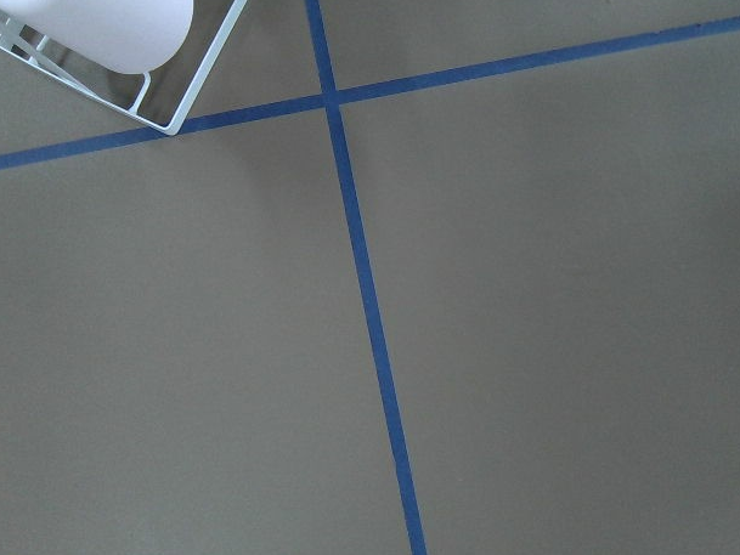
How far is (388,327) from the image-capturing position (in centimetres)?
38.9

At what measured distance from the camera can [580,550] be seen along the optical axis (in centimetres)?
38.3

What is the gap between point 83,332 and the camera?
1.276 feet

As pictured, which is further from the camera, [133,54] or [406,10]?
[406,10]

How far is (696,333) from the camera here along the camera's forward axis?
1.273ft

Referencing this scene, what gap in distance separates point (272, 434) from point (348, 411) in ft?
0.176

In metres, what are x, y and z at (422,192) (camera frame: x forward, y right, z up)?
(0.392, 0.036, 0.059)

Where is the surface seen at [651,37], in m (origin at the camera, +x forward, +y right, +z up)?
(0.396, 0.199, 0.170)

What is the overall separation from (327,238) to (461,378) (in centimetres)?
13.3

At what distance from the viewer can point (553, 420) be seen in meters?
0.386

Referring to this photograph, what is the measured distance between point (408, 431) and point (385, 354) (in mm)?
55

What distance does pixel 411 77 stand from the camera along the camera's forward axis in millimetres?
396

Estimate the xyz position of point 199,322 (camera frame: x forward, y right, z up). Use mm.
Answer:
(389, -116, -31)

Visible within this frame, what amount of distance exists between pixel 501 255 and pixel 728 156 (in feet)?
0.576

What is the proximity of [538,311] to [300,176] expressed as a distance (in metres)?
0.189

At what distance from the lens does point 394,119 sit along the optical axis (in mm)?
394

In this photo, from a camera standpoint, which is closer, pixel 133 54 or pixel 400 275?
pixel 133 54

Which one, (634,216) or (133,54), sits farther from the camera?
(634,216)

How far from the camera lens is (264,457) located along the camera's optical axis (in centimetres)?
38.5

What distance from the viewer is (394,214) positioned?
39.2 cm

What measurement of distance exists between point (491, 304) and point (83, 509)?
311mm
